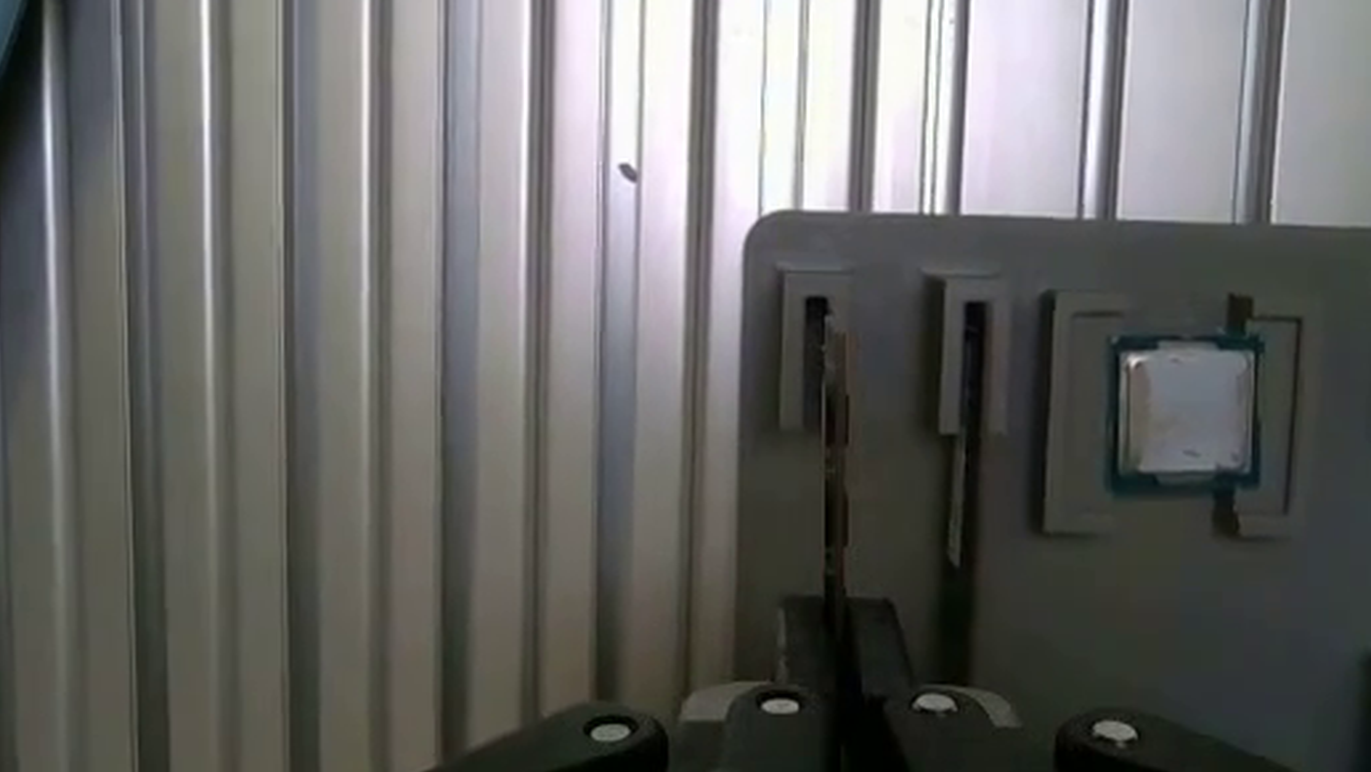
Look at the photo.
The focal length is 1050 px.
Q1. How far should the jaws open to grab the square silver processor chip in inches? Return JSON.
A1. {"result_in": 1.3}

